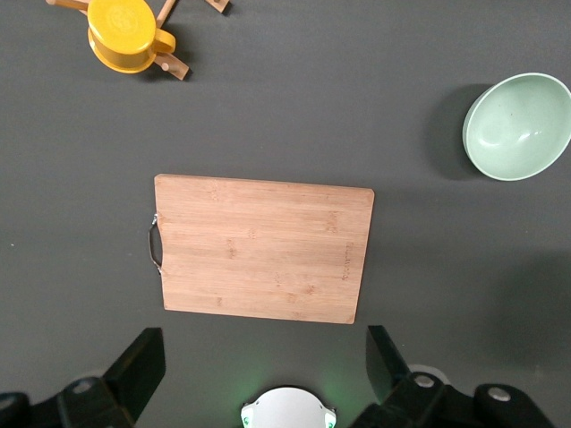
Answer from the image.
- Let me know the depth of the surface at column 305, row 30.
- 461 mm.
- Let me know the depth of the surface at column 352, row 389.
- 656 mm.
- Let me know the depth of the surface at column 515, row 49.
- 457 mm.
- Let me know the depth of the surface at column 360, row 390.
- 656 mm.
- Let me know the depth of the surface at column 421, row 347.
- 616 mm.
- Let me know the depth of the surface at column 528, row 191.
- 517 mm.
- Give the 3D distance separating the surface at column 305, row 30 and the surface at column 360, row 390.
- 625 mm.
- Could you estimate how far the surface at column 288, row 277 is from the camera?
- 569 mm.
